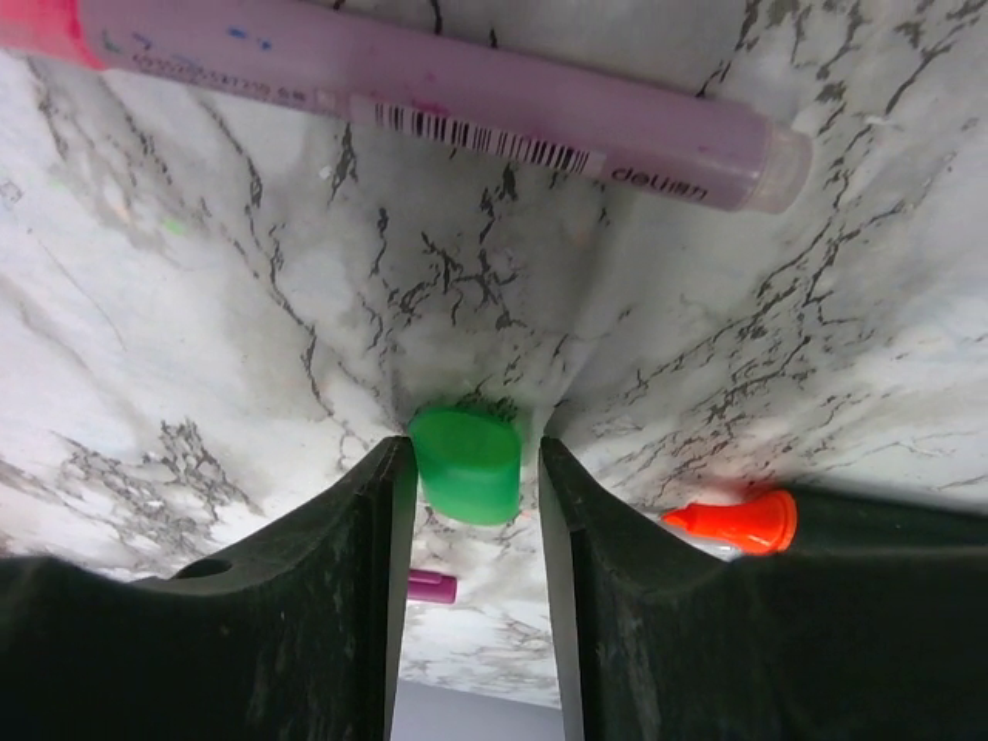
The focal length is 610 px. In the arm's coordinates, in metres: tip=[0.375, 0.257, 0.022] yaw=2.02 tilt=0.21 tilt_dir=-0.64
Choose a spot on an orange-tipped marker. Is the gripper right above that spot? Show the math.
Orange-tipped marker: pixel (760, 525)
Where the gripper would land: (474, 454)
Gap right in the picture ≈ 0.072 m
Gap up in the picture ≈ -0.010 m
Picture right, in the arm's axes = (cos(yaw), sin(yaw)) = (cos(2.02), sin(2.02)) = (-0.434, 0.901)
Picture up, in the arm's axes = (-sin(yaw), cos(yaw)) = (-0.901, -0.434)
Move = gap right × picture right + gap up × picture up = 0.072 × (-0.434, 0.901) + (-0.010) × (-0.901, -0.434) = (-0.022, 0.069) m
Target = tip + move = (0.375, 0.257) + (-0.022, 0.069) = (0.353, 0.326) m
Length of the move = √((-0.022)² + 0.069²) = 0.072 m
Lined up (within 0.02 m)? 0.072 ≥ 0.02, so no
